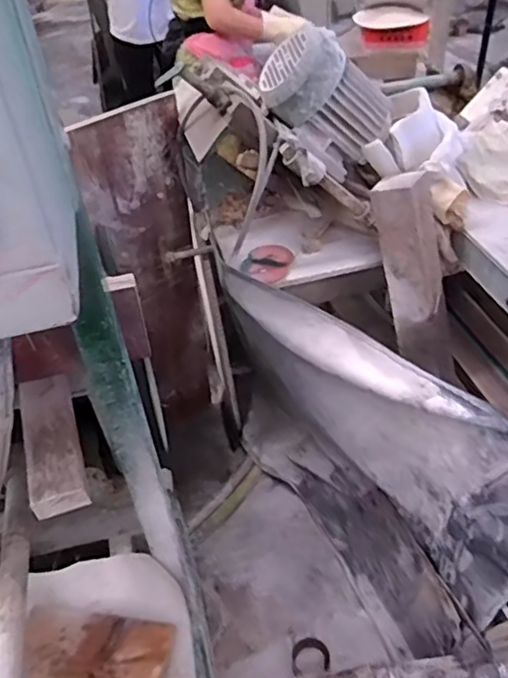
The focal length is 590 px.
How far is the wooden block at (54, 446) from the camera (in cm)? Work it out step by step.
Endpoints: (35, 380), (61, 515)
Actual span ≈ 19.1 cm
Span in pixels = √((61 - 35)² + (515 - 380)²) = 137 px
Depth = focal length × actual span / span in pixels = 590 × 19.1 / 137 = 82.3 cm
